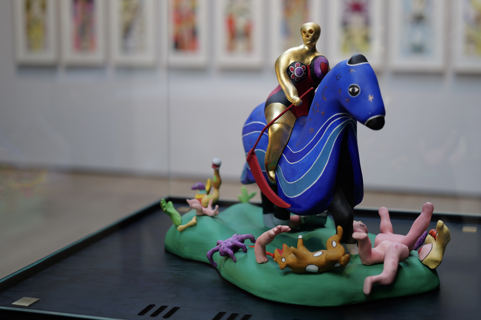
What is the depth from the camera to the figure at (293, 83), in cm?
121.3
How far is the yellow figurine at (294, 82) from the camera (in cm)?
121.3
